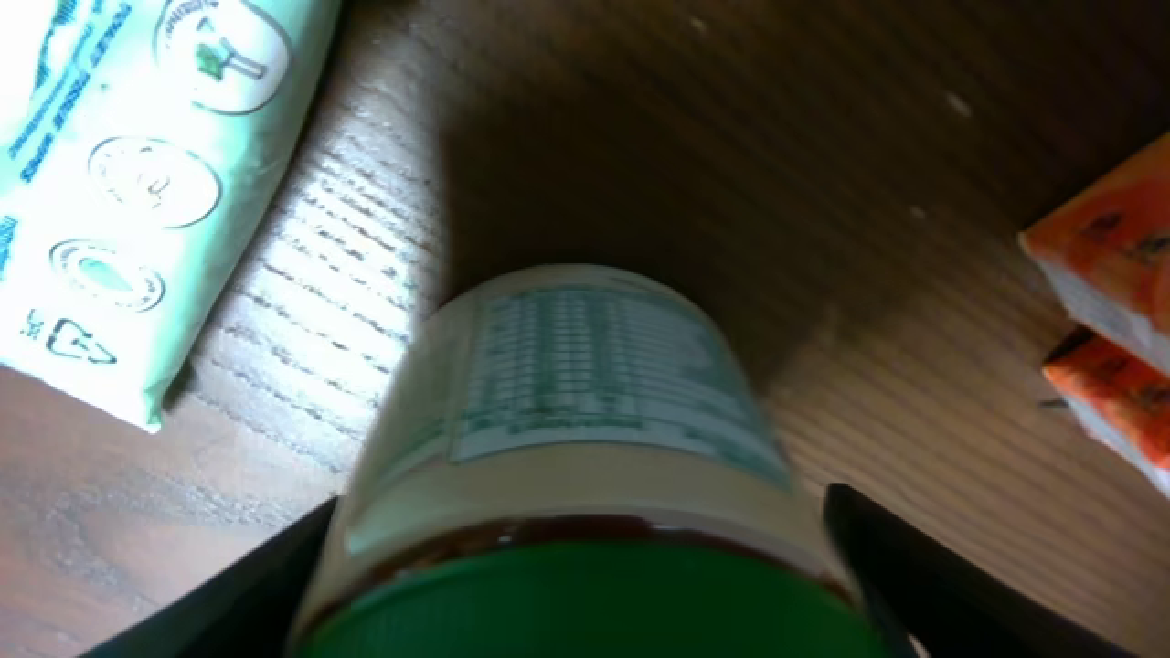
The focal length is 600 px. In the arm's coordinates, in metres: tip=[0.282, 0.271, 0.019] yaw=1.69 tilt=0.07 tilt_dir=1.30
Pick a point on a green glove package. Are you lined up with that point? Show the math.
Green glove package: pixel (148, 152)
Where the gripper would land: (569, 429)
Error right in the picture ≈ -0.047 m
Error up in the picture ≈ 0.062 m
Picture right, in the arm's axes = (cos(yaw), sin(yaw)) = (cos(1.69), sin(1.69)) = (-0.119, 0.993)
Picture up, in the arm's axes = (-sin(yaw), cos(yaw)) = (-0.993, -0.119)
Move = error right · picture right + error up · picture up = -0.047 · (-0.119, 0.993) + 0.062 · (-0.993, -0.119) = (-0.056, -0.054) m
New position = tip + move = (0.282, 0.271) + (-0.056, -0.054) = (0.226, 0.217) m
Length of the move = √((-0.056)² + (-0.054)²) = 0.078 m
Lined up (within 0.02 m)? 0.078 ≥ 0.02, so no
